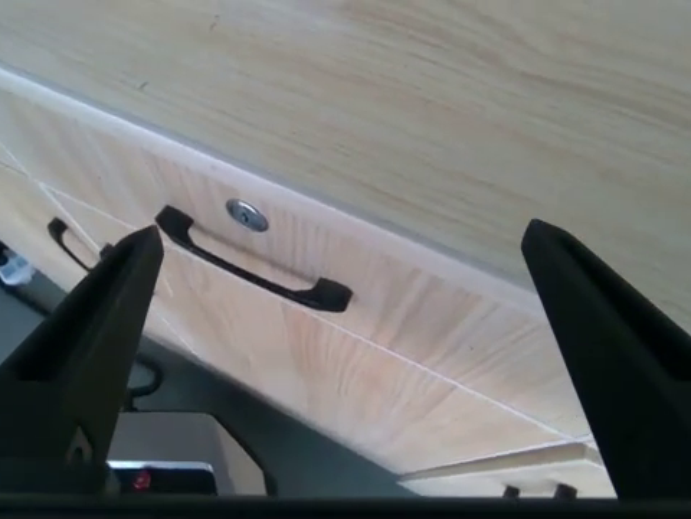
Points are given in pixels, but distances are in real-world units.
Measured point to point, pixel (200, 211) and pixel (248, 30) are 3.9 inches apart.
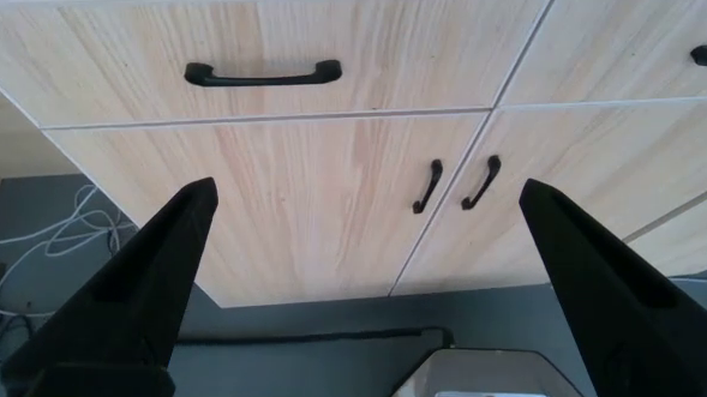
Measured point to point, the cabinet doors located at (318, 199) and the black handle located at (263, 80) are 9.1 inches apart.
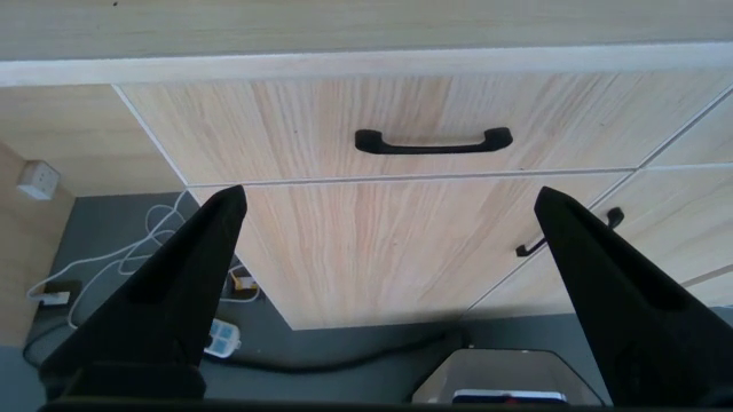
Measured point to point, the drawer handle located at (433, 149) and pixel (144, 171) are 37.6 inches apart.
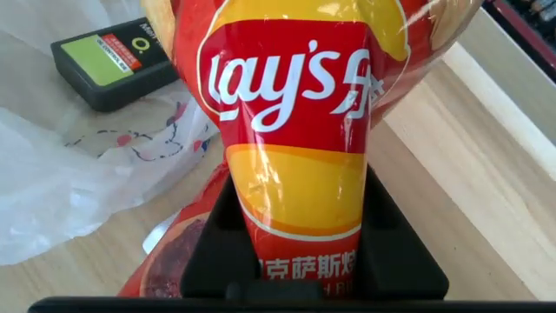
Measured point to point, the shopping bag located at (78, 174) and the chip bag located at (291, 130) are 5.4 inches apart.
